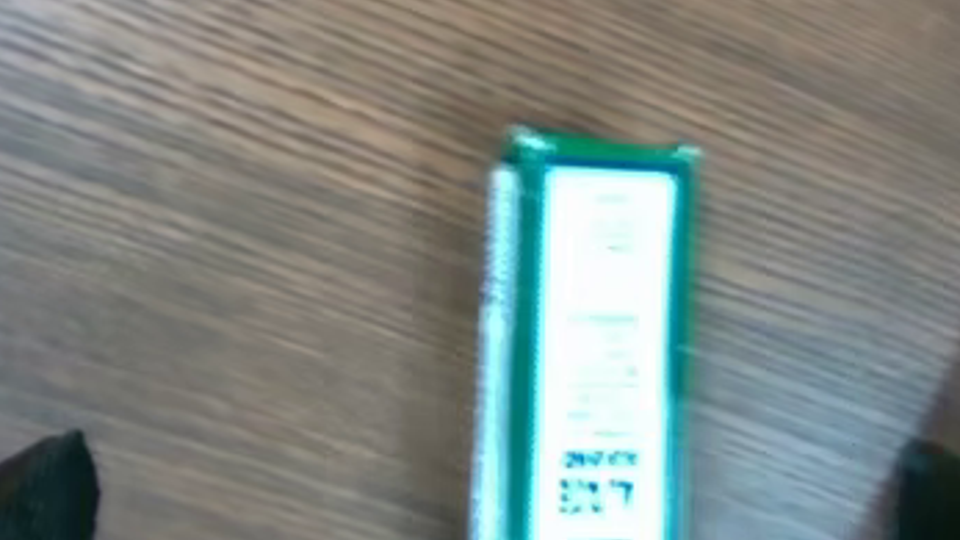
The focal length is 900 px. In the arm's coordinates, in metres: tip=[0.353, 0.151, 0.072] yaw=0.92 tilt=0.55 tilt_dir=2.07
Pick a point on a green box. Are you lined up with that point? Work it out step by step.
Green box: at (576, 469)
Where the gripper would land: (391, 357)
Error right in the image ≈ 0.024 m
Error up in the image ≈ -0.012 m
Image right, in the arm's axes = (cos(yaw), sin(yaw)) = (cos(0.92), sin(0.92)) = (0.606, 0.796)
Image up, in the arm's axes = (-sin(yaw), cos(yaw)) = (-0.796, 0.606)
Move = error right * image right + error up * image up = 0.024 * (0.606, 0.796) + (-0.012) * (-0.796, 0.606) = (0.024, 0.012) m
New position = tip + move = (0.353, 0.151) + (0.024, 0.012) = (0.377, 0.163) m
Distance to move = sqrt(0.024^2 + 0.012^2) = 0.027 m
Lined up (within 0.02 m)? 0.027 >= 0.02, so no
